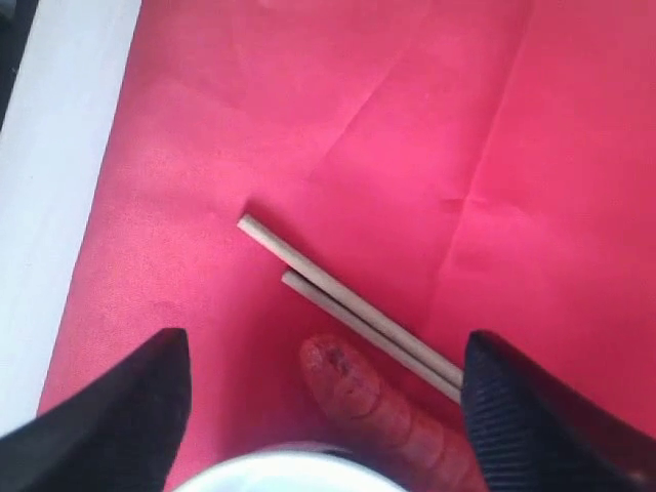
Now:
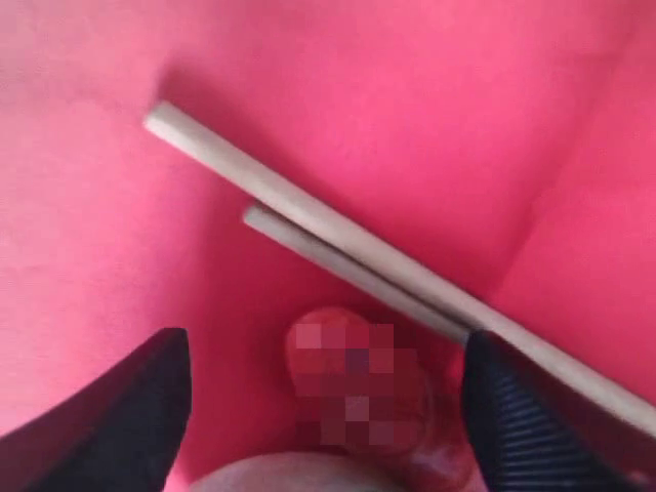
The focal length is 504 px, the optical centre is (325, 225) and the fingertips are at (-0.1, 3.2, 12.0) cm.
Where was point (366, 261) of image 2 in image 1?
[349, 307]
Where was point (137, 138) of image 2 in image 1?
[232, 232]
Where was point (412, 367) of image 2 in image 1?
[374, 368]
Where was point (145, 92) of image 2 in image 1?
[238, 209]
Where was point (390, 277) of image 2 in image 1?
[362, 317]
